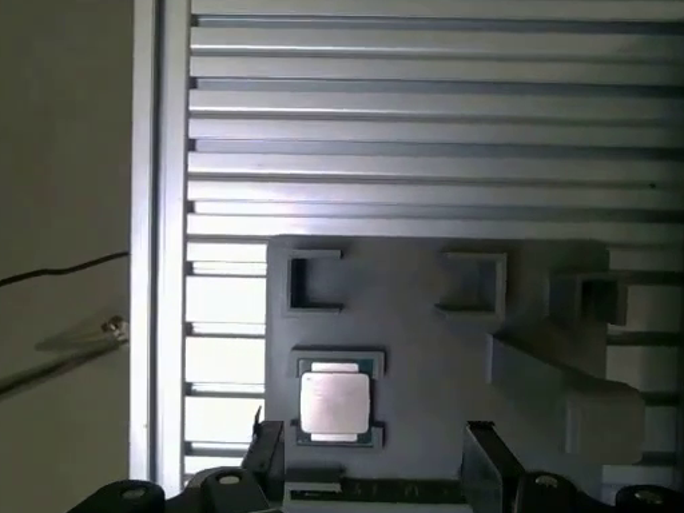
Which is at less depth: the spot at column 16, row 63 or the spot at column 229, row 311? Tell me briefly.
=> The spot at column 229, row 311 is closer to the camera.
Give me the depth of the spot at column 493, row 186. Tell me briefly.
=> Around 0.342 m.
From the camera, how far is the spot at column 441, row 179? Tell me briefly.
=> Estimated at 0.342 m.
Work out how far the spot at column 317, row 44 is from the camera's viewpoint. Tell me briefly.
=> Somewhere near 0.342 m.
